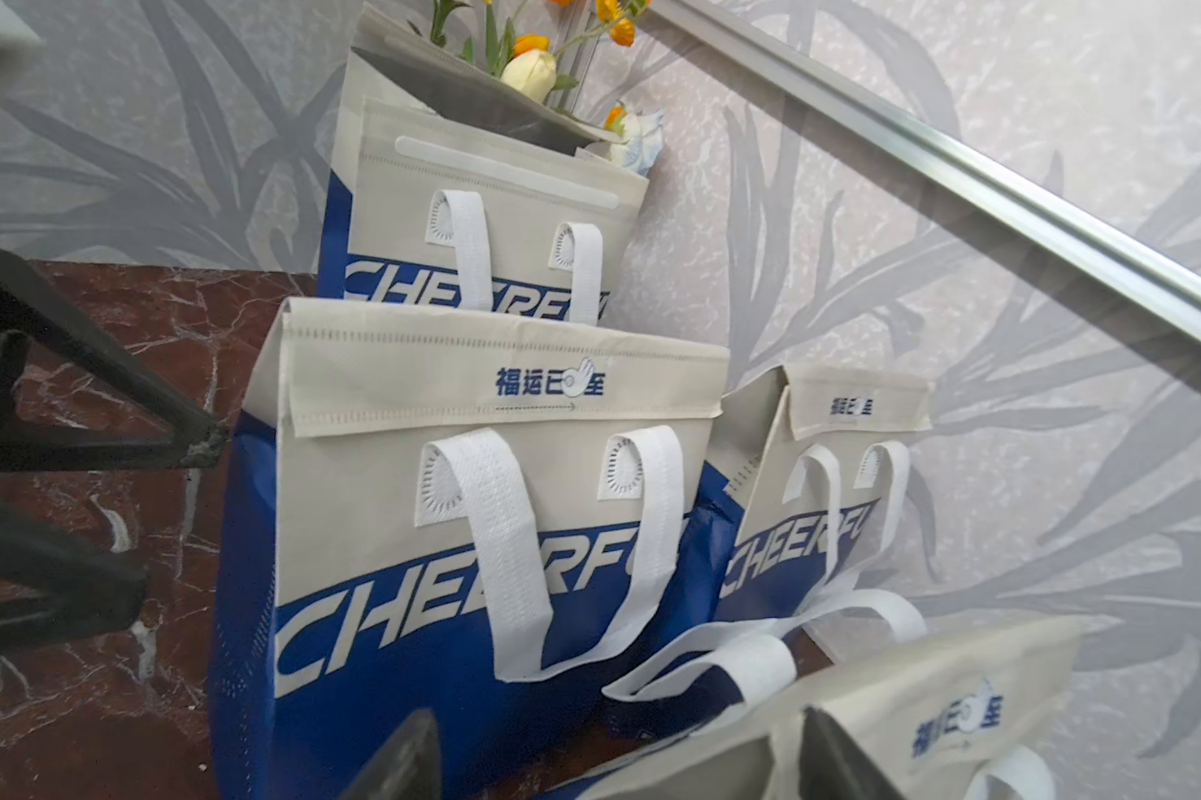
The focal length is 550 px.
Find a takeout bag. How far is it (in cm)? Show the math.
Location: (550, 211)
Opposite edges: (333, 150), (644, 188)
Apparent size = sqrt((644 - 333)^2 + (188 - 150)^2) = 313 px
True size ≈ 21.4 cm
Distance = focal length * true size / apparent size = 550 * 21.4 / 313 = 37.6 cm
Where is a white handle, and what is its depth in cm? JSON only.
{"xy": [458, 222], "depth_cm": 33.6}
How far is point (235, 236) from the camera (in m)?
0.59
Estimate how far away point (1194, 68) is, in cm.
37.0
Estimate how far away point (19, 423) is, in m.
0.18
